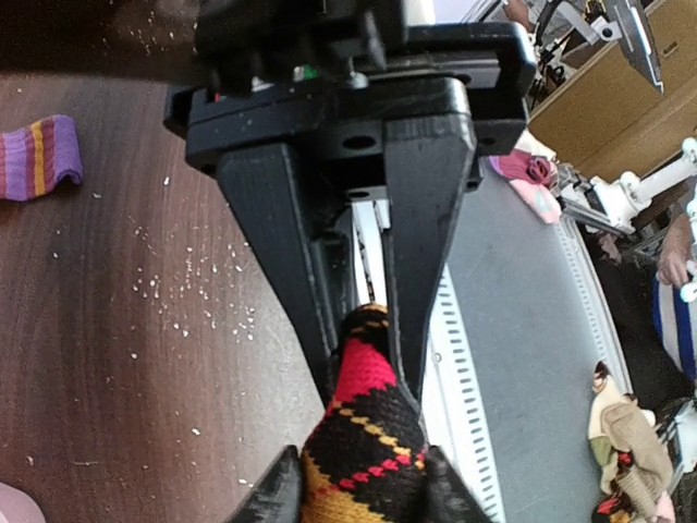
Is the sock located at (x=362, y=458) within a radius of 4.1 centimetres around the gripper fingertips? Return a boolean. True
